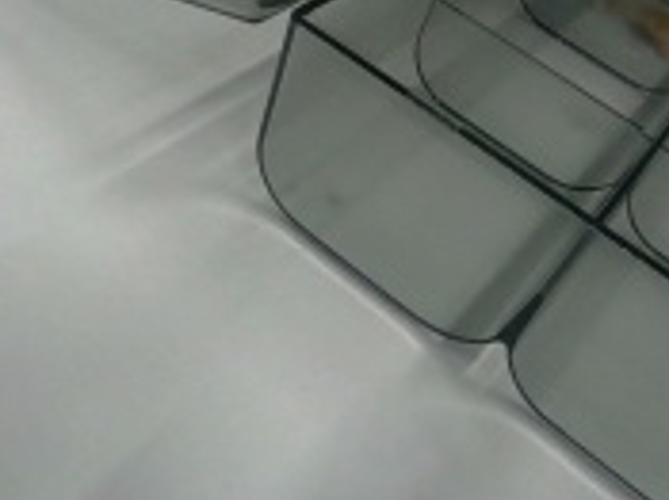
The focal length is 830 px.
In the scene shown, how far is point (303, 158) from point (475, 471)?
6.4 centimetres

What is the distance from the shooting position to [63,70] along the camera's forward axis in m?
0.18

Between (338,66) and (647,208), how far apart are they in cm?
10.2

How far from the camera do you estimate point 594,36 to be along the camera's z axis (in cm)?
24.9

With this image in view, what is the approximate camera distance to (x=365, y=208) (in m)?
0.15

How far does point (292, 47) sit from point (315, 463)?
0.07 m

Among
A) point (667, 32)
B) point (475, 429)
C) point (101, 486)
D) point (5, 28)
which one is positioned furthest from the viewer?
point (667, 32)

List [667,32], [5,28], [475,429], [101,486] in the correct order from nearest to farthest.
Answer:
[101,486]
[475,429]
[5,28]
[667,32]

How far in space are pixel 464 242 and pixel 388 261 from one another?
0.02m

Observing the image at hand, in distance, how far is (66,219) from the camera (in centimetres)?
15.6

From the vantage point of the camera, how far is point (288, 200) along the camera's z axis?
0.17 m

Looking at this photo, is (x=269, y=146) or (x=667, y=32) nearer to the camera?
(x=269, y=146)

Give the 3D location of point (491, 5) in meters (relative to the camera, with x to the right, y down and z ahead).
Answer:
(0.044, -0.070, 0.235)

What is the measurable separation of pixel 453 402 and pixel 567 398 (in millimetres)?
20

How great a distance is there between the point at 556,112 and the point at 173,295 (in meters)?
0.12

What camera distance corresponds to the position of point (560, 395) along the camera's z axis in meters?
0.15

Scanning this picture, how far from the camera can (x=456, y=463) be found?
0.483 feet

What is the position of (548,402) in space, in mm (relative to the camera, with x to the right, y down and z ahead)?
(38, 27, 154)

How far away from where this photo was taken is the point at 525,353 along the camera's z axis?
15.0cm

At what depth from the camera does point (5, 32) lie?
18.2cm

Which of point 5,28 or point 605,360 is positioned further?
point 5,28

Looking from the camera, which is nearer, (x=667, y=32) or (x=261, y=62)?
(x=261, y=62)

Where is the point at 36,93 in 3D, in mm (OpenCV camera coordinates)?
(-65, -34, 173)
